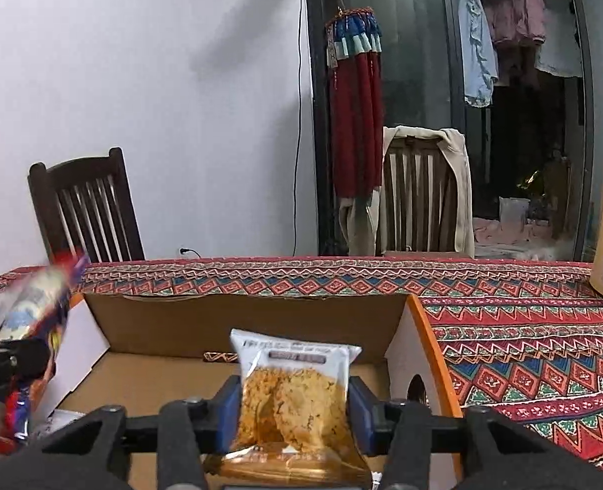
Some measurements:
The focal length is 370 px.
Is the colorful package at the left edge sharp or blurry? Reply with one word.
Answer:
Blurry
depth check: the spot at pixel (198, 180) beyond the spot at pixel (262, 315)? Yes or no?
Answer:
yes
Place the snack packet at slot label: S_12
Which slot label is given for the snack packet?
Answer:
Slot S_12
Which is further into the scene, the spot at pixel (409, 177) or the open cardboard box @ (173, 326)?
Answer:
the spot at pixel (409, 177)
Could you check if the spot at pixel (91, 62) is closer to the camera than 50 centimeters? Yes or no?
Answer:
no
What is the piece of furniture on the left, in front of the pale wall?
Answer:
It is a dark wooden chair with a slatted back.
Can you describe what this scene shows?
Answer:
A dark gripper holds a clear-fronted packet of golden-brown food over an open cardboard box on a table with a patterned red cloth. Another colorful package is blurred at the left edge. Behind the table are two wooden chairs, a pale wall, a dark red curtain and some hanging clothes.
